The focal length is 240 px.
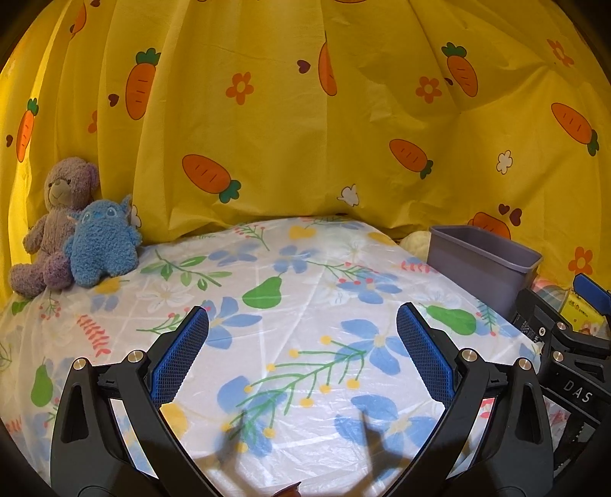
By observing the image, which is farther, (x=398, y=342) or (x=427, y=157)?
(x=427, y=157)

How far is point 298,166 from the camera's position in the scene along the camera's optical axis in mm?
496

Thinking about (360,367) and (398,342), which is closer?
(360,367)

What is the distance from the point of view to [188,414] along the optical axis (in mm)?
156

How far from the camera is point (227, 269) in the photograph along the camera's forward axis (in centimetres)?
41.0

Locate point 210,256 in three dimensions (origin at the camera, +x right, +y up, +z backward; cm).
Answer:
(-18.8, -2.6, -44.8)

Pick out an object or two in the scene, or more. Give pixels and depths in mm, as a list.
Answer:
- tabletop (306, 291): 353 mm

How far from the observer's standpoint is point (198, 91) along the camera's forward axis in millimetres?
416

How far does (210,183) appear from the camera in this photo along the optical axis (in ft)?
1.73

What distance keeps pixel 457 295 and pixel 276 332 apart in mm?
293

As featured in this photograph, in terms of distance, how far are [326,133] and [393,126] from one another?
10.00 inches

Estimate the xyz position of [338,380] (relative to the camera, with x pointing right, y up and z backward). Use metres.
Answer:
(0.037, -0.140, -0.205)

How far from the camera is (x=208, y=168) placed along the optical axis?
509mm

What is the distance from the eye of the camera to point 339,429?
154 millimetres

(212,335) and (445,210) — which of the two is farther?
(445,210)

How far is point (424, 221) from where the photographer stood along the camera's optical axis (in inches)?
26.68

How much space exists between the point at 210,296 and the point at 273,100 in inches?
15.87

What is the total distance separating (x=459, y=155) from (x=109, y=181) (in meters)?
0.97
